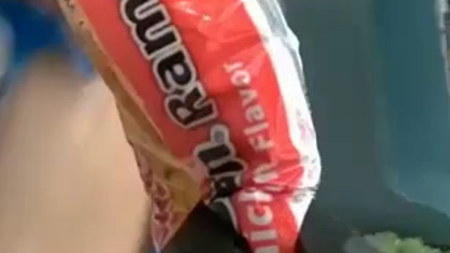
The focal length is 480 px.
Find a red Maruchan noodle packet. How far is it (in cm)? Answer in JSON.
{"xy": [168, 6], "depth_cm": 8.0}
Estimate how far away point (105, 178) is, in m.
0.204
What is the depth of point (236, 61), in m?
0.079
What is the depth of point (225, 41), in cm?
8.0
